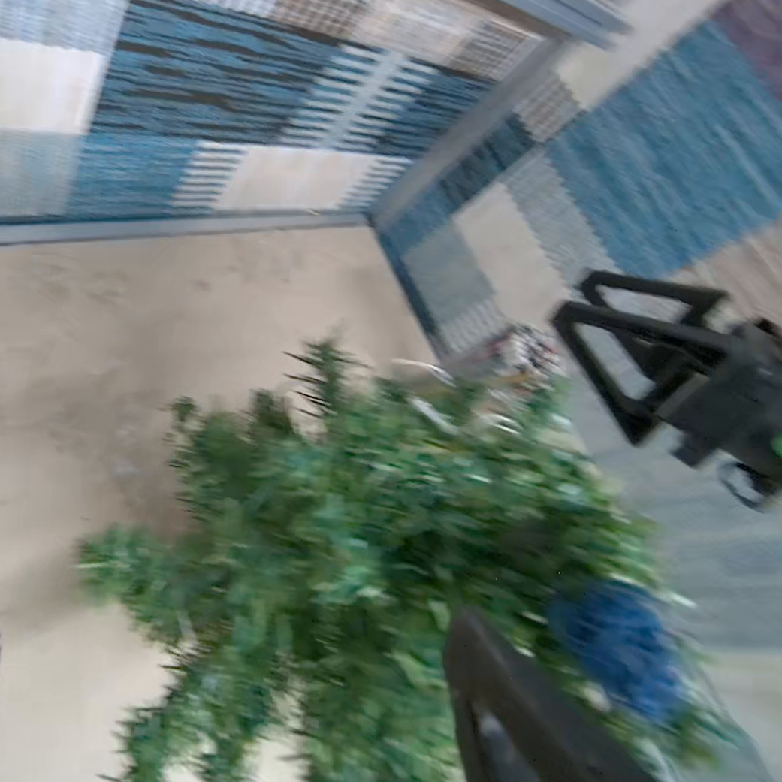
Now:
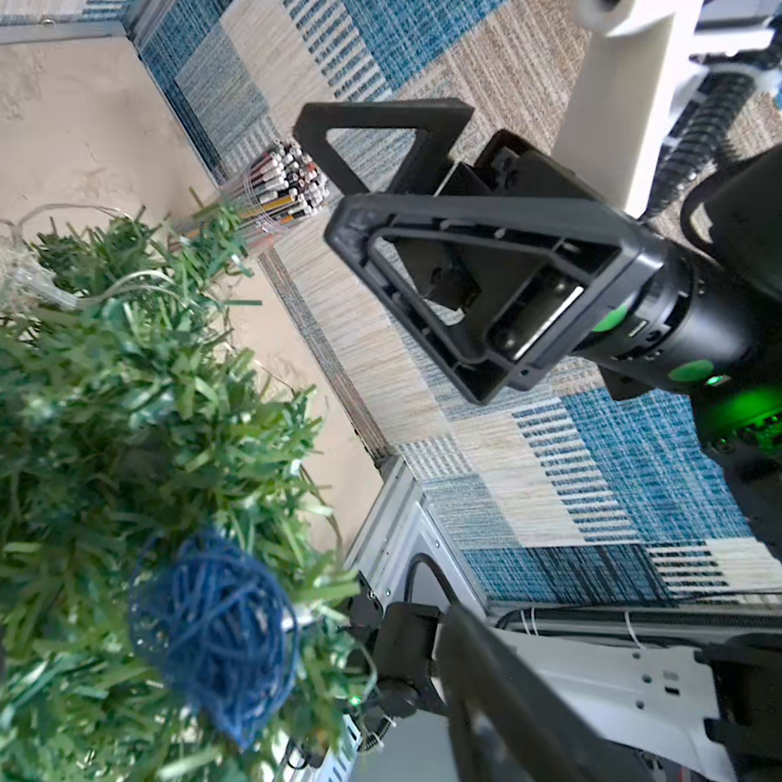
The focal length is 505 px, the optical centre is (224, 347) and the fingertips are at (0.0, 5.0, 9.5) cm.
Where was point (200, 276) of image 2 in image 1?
[531, 425]
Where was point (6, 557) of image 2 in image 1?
[427, 576]
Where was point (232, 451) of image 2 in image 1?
[611, 535]
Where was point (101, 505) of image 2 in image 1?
[485, 562]
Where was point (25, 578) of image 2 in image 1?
[444, 592]
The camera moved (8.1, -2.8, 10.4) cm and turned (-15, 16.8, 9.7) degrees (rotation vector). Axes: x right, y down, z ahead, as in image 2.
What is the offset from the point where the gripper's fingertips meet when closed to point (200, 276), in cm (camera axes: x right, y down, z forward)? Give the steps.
Same point in image 1: (531, 425)
Lens distortion: small
Corrected for the turn = (531, 425) rotated by (15, -16.8, -9.7) degrees = (353, 255)
Shift in x = 353 - 200 = 153 px
Pixels from centre = 353 - 224 = 129 px
Depth = (focal length * move right - pixels from centre * move ahead) / shift = (505 * 8.1 - 129 * 10.4) / 153 = (4090.5 - 1341.6) / 153 = 2748.9 / 153 = 18.0 cm
Right of the camera = (x - centre x) * depth / focal length = (200 - 224) * 18.0 / 505 = -0.9 cm
Down from the camera = (y - centre y) * depth / focal length = (276 - 347) * 18.0 / 505 = -2.5 cm
From the fingertips = (right, down, depth) - fingertips = (-0.9, -2.5, 18.0) - (0.0, 5.0, 9.5) = (-0.9, -7.5, 8.5) cm
Between the fingers? no
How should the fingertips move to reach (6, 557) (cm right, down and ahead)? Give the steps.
Same point in image 1: (427, 576)
Lens distortion: small
Corrected for the turn = (427, 576) rotated by (15, -16.8, -9.7) degrees = (281, 400)
Shift in x = 281 - 6 = 275 px
Pixels from centre = 281 - 224 = 57 px
Depth = (focal length * move right - pixels from centre * move ahead) / shift = (505 * 8.1 - 57 * 10.4) / 275 = (4090.5 - 592.8) / 275 = 3497.7 / 275 = 12.7 cm
Right of the camera ≈ -5.5 cm
Down from the camera ≈ 4.9 cm
From the fingertips = (right, down, depth) - fingertips = (-5.5, 4.9, 12.7) - (0.0, 5.0, 9.5) = (-5.5, -0.1, 3.2) cm
Between the fingers? no
